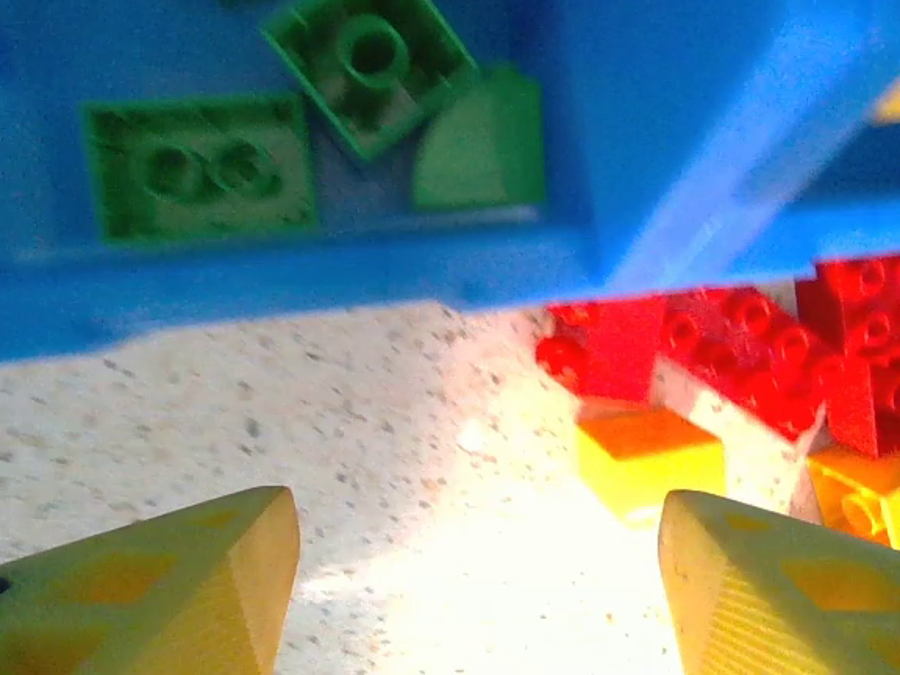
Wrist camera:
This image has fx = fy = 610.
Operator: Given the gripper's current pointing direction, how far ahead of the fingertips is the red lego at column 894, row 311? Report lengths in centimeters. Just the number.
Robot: 9.6
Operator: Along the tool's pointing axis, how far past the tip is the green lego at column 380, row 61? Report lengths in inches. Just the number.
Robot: 3.0
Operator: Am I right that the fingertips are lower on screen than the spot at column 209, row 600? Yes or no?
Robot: no
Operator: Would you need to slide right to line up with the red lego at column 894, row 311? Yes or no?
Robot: yes
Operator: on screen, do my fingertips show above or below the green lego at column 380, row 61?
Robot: below
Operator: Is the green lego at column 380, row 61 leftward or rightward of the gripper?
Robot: left
